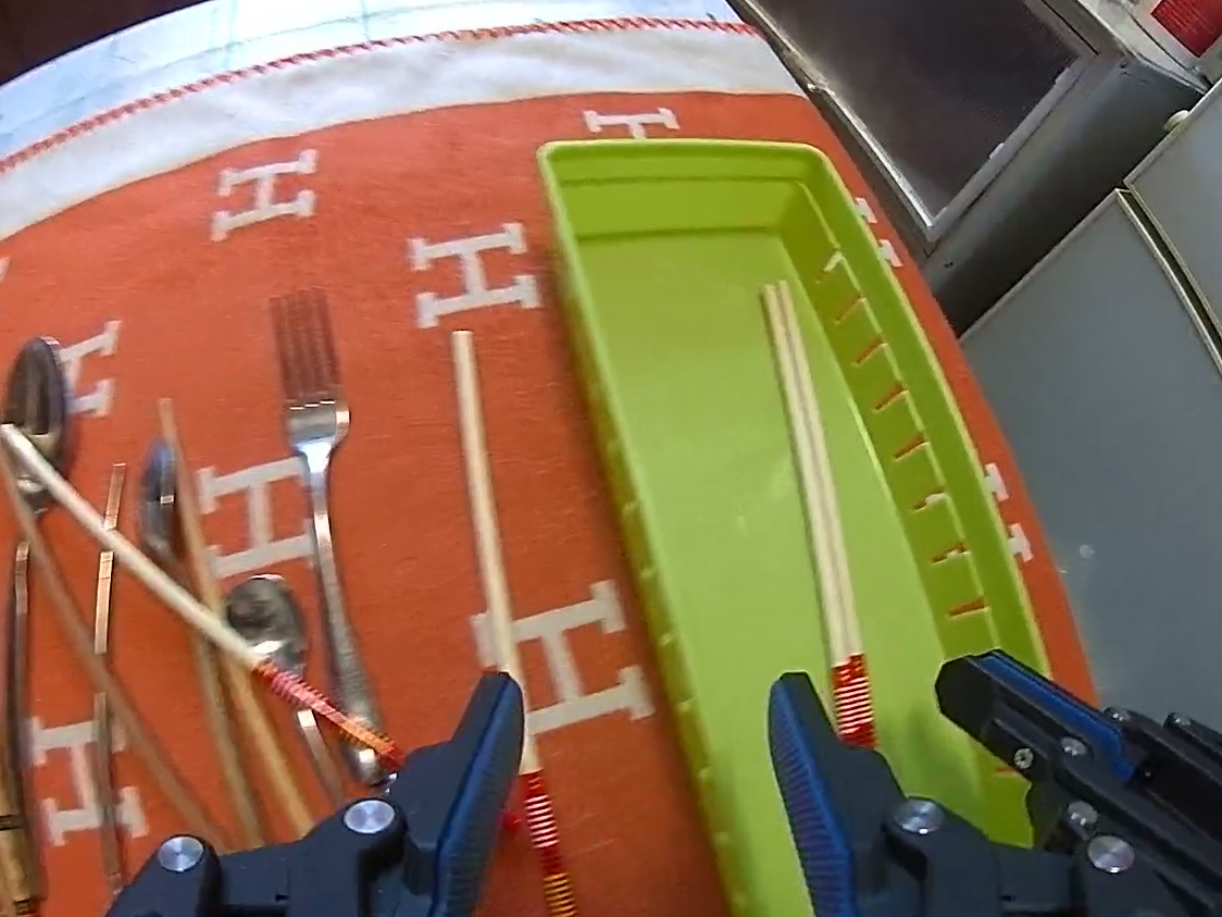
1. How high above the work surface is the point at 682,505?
0 millimetres
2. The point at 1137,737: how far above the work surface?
89 millimetres
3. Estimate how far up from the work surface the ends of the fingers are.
77 millimetres
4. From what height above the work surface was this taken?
208 millimetres
